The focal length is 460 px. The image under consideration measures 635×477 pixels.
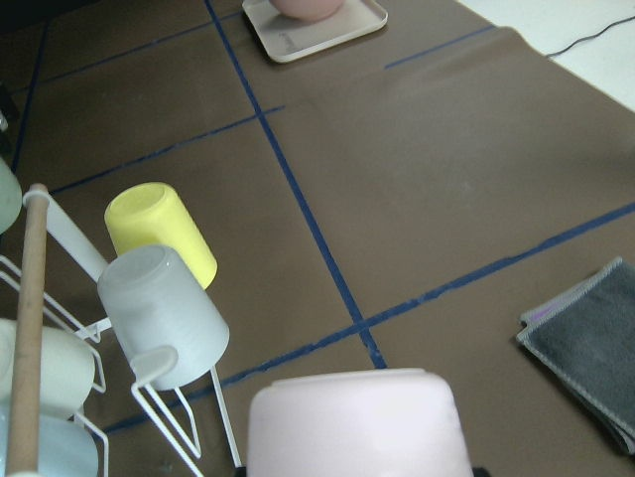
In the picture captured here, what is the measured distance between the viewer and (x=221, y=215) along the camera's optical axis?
22.22 inches

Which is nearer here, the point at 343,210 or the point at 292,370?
the point at 292,370

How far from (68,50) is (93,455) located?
99.7 centimetres

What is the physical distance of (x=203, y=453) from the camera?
0.37 metres

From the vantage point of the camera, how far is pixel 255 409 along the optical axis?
0.12 m

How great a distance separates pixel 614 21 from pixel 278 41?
0.62m

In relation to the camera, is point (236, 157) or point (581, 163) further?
point (236, 157)

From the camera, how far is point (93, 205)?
0.63 metres

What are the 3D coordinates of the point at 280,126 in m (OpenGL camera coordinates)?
(-0.056, 0.160, -0.665)

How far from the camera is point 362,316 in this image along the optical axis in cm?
43.0

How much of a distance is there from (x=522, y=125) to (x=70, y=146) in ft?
2.23

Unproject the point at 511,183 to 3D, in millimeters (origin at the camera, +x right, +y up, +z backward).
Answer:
(211, 59, -502)

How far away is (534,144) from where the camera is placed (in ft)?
1.75

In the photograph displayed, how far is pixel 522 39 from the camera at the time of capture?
0.69 metres

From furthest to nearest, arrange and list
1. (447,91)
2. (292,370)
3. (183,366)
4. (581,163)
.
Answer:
(447,91)
(581,163)
(292,370)
(183,366)

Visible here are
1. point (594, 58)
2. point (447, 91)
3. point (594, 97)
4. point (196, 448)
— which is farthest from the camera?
point (594, 58)

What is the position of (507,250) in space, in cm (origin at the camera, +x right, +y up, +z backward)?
(18.3, -1.3, -44.4)

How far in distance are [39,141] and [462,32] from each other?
727 mm

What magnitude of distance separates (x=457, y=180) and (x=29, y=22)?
48.61 inches

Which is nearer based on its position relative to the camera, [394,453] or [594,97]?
[394,453]

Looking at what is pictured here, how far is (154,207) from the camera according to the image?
34.3cm

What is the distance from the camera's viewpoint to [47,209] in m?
0.33

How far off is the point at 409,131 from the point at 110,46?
2.455 feet
